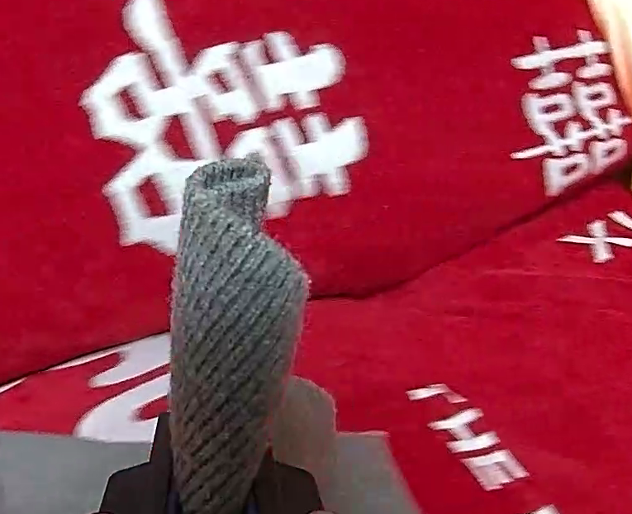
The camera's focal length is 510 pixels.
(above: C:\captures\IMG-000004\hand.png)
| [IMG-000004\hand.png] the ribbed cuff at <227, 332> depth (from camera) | 74mm |
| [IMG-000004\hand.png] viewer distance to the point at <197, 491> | 78mm |
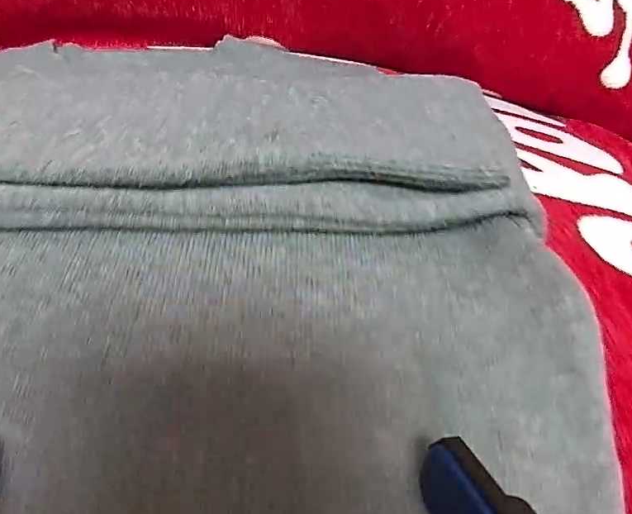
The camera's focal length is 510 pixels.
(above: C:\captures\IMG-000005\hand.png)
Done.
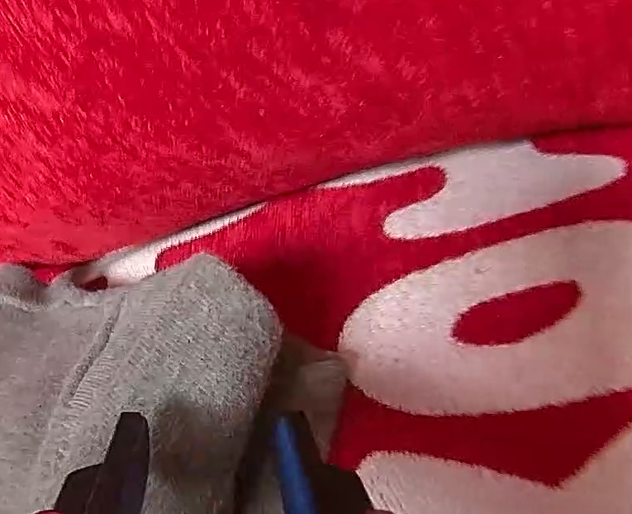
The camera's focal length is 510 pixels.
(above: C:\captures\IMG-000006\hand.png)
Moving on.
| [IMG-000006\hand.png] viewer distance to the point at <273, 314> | 153mm |
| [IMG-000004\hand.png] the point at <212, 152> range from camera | 331mm |
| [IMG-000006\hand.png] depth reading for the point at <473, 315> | 166mm |
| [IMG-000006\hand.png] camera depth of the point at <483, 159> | 209mm |
